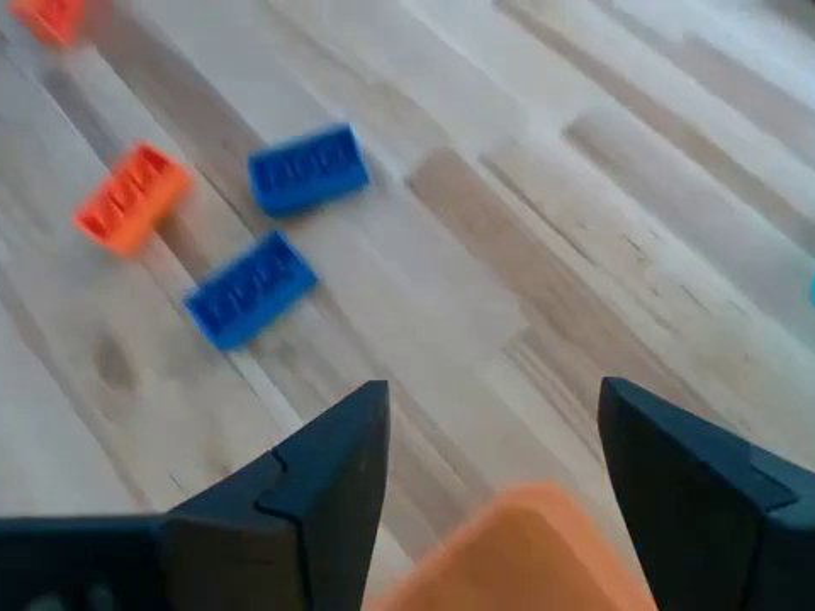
1. Trimming the picture from its left side, which would disappear sooner: the block at (252, 291) or the small studded orange plastic brick at (123, 211)?
the small studded orange plastic brick
2. Turning the picture a quarter turn counterclockwise, is the block at (252, 291) then below or above the small studded orange plastic brick at (123, 211)?
above
